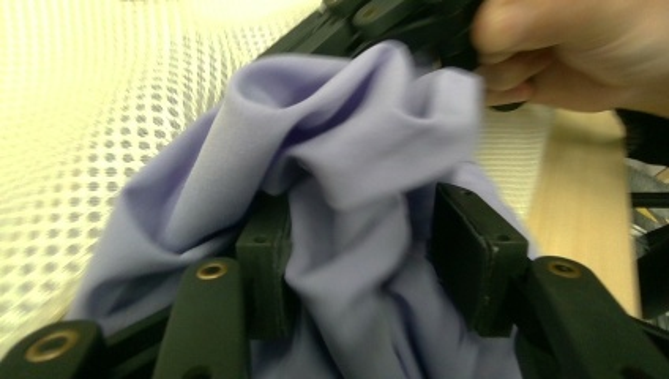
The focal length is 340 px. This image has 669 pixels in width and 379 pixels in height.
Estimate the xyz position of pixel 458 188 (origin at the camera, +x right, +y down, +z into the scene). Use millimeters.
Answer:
(35, 0, 97)

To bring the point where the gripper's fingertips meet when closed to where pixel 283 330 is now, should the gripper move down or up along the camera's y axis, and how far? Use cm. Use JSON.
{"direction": "down", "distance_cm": 2.3}

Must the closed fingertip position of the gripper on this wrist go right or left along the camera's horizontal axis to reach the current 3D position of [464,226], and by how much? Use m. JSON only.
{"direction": "right", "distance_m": 0.021}

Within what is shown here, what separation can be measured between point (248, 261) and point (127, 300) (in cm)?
3.5

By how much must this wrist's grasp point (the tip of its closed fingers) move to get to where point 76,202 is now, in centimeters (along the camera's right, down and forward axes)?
(-9.8, -0.3, 0.3)

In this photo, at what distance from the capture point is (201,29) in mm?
179

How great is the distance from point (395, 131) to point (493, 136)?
0.167 metres

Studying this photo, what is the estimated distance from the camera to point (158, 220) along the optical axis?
8.2cm

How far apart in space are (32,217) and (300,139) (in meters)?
0.099

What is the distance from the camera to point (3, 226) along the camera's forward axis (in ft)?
0.355

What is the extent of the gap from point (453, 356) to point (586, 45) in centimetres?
13.9

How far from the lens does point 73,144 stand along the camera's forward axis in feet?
0.417

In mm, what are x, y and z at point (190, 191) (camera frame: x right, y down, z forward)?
(-33, 0, 79)

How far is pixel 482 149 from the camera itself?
206 millimetres

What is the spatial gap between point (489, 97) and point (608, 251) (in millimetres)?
113

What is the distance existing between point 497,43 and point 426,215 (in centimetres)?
8.2

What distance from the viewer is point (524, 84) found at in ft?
0.588

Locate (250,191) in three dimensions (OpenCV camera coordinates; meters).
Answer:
(-0.020, 0.000, 0.080)

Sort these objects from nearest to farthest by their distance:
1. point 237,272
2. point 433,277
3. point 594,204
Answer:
point 237,272
point 433,277
point 594,204

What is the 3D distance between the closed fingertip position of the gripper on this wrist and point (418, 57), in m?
0.077

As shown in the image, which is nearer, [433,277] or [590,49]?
[433,277]

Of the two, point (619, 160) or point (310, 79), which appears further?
point (619, 160)

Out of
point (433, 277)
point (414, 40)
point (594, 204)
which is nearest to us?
point (433, 277)

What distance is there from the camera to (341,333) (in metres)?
0.076

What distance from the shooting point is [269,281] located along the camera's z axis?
73 mm

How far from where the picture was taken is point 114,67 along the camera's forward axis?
15.1cm
